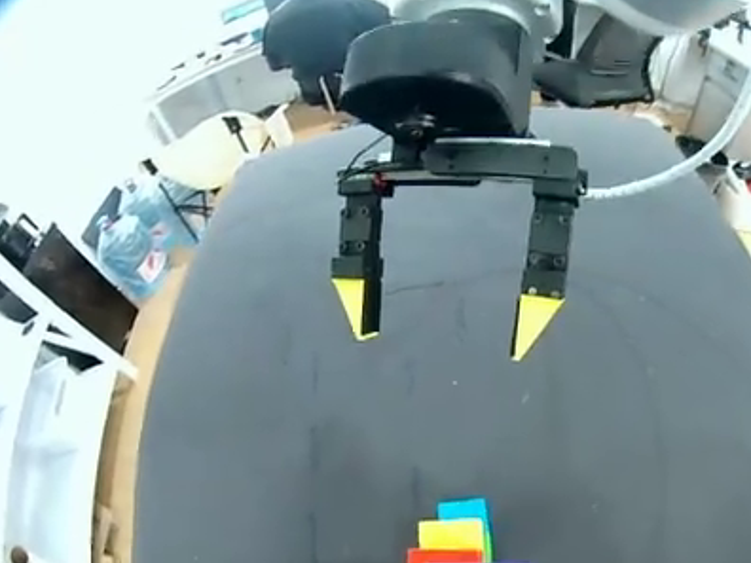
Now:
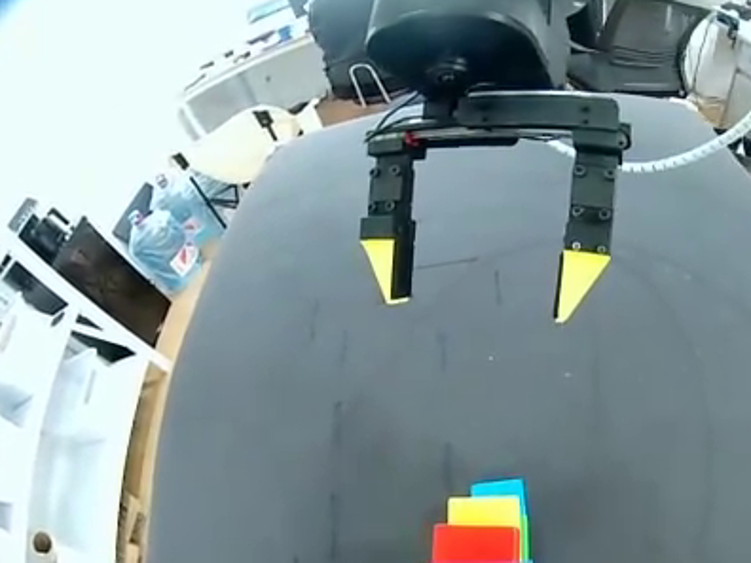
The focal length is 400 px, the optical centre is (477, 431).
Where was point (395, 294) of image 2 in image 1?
[365, 331]
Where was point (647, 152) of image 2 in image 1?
[609, 178]
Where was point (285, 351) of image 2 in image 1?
[259, 374]
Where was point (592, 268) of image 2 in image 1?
[547, 310]
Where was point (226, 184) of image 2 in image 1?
[194, 190]
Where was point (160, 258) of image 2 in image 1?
[127, 265]
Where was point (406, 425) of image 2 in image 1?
[377, 448]
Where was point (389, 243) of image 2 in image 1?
[359, 283]
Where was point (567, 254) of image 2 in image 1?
[524, 299]
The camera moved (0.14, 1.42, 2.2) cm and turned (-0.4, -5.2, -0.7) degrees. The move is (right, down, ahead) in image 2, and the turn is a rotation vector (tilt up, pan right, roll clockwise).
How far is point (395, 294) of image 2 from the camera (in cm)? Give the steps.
Same point in image 1: (365, 331)
Lens distortion: too large to triangulate
Depth ≈ 20.7 cm
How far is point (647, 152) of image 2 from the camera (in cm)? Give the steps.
Same point in image 1: (609, 178)
Lens distortion: too large to triangulate
Depth ≈ 36.4 cm
